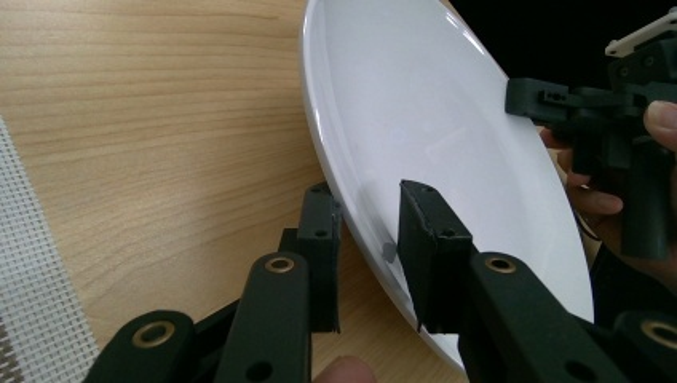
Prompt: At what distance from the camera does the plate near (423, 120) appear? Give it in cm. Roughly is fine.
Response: 20 cm

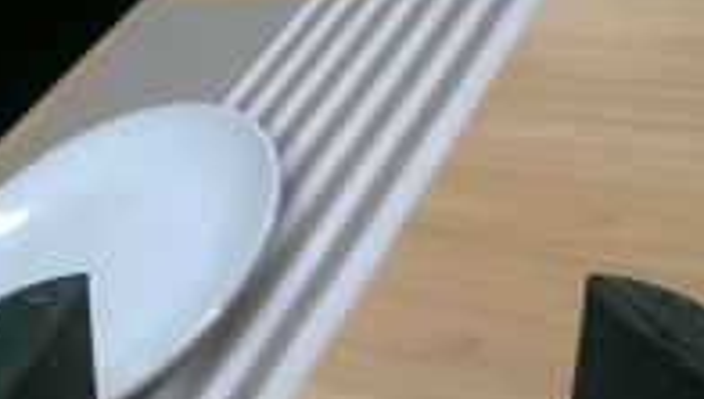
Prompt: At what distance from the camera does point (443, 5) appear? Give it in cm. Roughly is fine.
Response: 42 cm

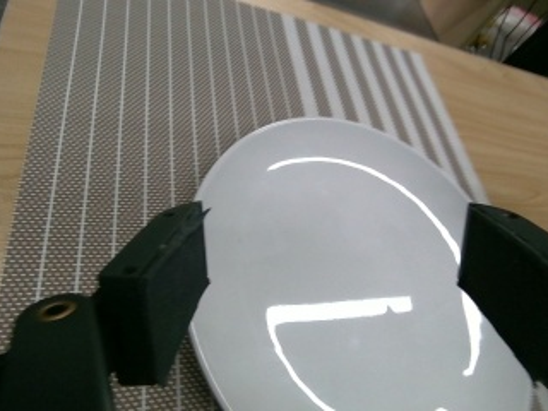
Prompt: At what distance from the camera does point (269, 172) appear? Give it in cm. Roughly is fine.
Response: 22 cm

